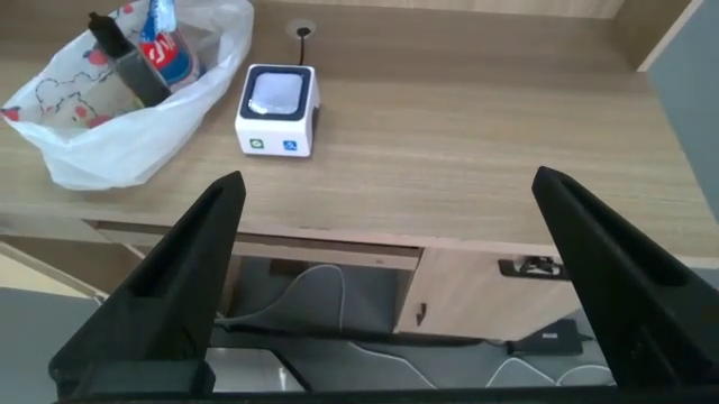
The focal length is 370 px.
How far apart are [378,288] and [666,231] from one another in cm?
77.8

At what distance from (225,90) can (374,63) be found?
24.4cm

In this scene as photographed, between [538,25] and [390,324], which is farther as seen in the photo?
[390,324]

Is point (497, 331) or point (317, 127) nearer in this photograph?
point (317, 127)

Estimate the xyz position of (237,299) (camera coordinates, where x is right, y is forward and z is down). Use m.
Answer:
(-0.364, 1.109, 0.299)

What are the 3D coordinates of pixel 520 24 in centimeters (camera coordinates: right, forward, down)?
(29.8, 67.3, -32.4)

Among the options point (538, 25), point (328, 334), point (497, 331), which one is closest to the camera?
point (538, 25)

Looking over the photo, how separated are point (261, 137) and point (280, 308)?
0.74 meters

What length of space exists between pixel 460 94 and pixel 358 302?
0.72m

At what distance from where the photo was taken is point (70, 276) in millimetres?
851

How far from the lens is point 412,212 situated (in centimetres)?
46.4

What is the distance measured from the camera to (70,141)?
397 mm

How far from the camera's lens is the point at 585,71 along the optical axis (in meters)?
0.61

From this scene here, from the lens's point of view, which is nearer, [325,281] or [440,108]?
[440,108]

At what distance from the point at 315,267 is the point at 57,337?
2.521ft

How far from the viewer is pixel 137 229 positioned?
55.4 centimetres

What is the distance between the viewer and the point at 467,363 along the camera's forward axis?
106.3 cm

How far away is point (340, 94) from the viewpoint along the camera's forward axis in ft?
1.88

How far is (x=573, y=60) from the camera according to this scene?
620mm

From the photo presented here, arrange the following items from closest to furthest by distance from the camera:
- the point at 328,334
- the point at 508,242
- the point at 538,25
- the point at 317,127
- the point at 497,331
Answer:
the point at 508,242
the point at 317,127
the point at 538,25
the point at 497,331
the point at 328,334

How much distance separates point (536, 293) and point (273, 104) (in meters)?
0.53

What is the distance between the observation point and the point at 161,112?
0.46m

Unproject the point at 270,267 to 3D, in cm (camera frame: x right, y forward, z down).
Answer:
(-28.0, 117.2, 21.5)
